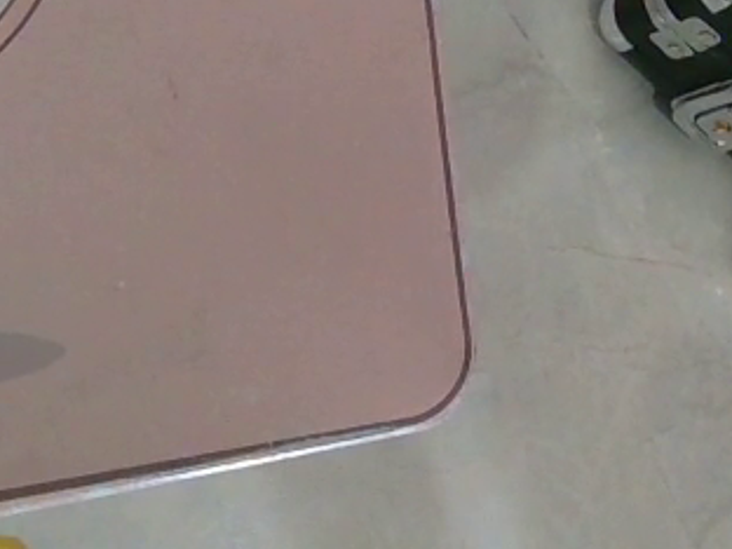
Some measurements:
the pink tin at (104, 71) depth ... 5.9 inches
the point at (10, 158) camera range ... 5.6 inches
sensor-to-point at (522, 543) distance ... 10.8 inches
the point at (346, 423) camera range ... 6.3 inches
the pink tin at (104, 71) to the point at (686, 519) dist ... 9.6 inches
